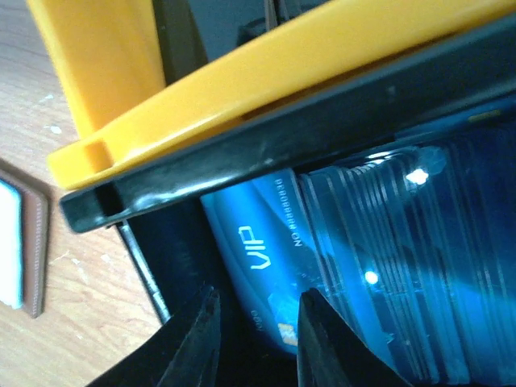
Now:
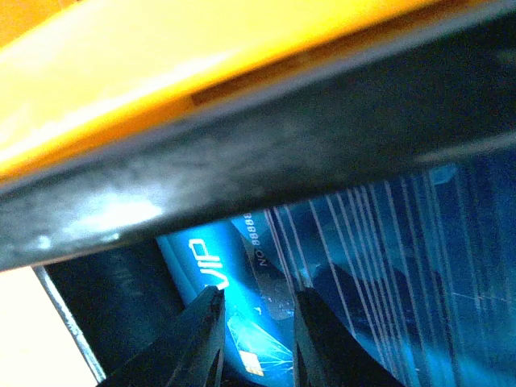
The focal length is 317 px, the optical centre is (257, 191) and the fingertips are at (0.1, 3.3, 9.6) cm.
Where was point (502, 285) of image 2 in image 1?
[493, 260]
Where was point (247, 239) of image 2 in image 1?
[285, 224]
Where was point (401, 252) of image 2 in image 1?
[409, 230]
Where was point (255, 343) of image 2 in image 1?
[291, 315]
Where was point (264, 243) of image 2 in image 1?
[299, 227]
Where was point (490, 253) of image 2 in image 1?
[483, 229]
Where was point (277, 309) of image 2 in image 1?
[310, 283]
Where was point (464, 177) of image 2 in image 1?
[453, 170]
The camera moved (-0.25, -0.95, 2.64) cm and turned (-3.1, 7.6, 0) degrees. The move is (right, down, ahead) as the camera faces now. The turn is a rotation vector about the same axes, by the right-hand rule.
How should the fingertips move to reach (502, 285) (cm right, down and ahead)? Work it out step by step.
Match in image 1: (493, 260)
Lens distortion: small
With the camera's turn undone = (493, 260) rotated by (3.1, -7.6, 0) degrees = (431, 237)
Shift in x = 431 − 502 = -71 px
Pixels from centre = 431 − 257 = 174 px
Depth = (focal length × move right − pixels from centre × move ahead) ÷ shift = (317 × (-0.25) − 174 × 2.64) ÷ (-71) = (-79.25 − 459.36) ÷ (-71) = -538.61 ÷ (-71) = 7.6 cm
Right of the camera ≈ 6.0 cm
Down from the camera ≈ 2.3 cm
From the fingertips = (right, down, depth) − fingertips = (6.0, 2.3, 7.6) − (0.1, 3.3, 9.6) = (5.9, -1.0, -2.0) cm
Between the fingers? no
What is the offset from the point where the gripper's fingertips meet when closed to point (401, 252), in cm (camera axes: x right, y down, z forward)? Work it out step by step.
Match in image 1: (409, 230)
Lens distortion: small
With the camera's turn undone = (409, 230) rotated by (3.1, -7.6, 0) degrees = (359, 211)
Shift in x = 359 − 401 = -42 px
Pixels from centre = 359 − 257 = 102 px
Depth = (focal length × move right − pixels from centre × move ahead) ÷ shift = (317 × (-0.25) − 102 × 2.64) ÷ (-42) = (-79.25 − 269.28) ÷ (-42) = -348.53 ÷ (-42) = 8.3 cm
Right of the camera = (x − centre x) × depth ÷ focal length = (401 − 257) × 8.3 ÷ 317 = 3.8 cm
Down from the camera = (y − centre y) × depth ÷ focal length = (252 − 191) × 8.3 ÷ 317 = 1.6 cm
From the fingertips = (right, down, depth) − fingertips = (3.8, 1.6, 8.3) − (0.1, 3.3, 9.6) = (3.7, -1.7, -1.3) cm
Between the fingers? no
